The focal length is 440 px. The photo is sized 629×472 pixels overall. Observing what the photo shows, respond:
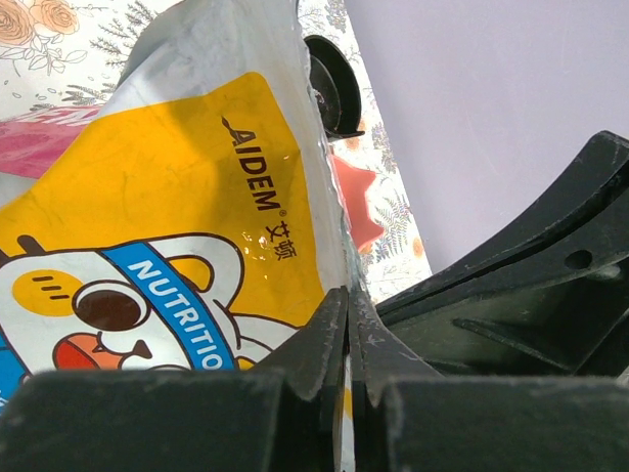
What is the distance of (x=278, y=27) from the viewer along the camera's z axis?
4.89 inches

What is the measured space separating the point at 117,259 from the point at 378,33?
68.0 centimetres

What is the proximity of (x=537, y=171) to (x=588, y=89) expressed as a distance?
0.136 meters

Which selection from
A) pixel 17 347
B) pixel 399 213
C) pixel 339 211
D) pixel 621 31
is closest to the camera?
pixel 339 211

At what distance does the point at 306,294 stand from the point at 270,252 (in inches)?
0.86

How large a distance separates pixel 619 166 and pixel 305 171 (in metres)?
0.109

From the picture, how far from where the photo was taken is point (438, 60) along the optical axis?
686 millimetres

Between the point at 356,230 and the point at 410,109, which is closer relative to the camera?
the point at 356,230

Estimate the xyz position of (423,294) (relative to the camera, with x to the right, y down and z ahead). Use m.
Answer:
(0.039, 0.021, 0.155)

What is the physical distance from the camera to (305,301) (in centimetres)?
17.0

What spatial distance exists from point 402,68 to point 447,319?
65.5cm

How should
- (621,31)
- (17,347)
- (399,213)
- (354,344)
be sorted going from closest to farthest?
(354,344) → (17,347) → (621,31) → (399,213)

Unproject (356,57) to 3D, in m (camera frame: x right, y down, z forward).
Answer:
(0.069, -0.286, 0.706)

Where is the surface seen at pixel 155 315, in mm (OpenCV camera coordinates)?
(-59, 30, 170)

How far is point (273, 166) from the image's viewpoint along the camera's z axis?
14.9 centimetres

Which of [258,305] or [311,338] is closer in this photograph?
[311,338]

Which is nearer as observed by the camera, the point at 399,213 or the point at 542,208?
the point at 542,208

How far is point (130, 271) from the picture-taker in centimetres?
15.8

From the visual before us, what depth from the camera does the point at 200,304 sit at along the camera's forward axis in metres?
0.170

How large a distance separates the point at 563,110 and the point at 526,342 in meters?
0.592

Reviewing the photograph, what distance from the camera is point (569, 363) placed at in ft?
0.486

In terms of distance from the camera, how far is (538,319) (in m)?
0.155

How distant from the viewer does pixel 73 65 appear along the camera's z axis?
1.203 feet
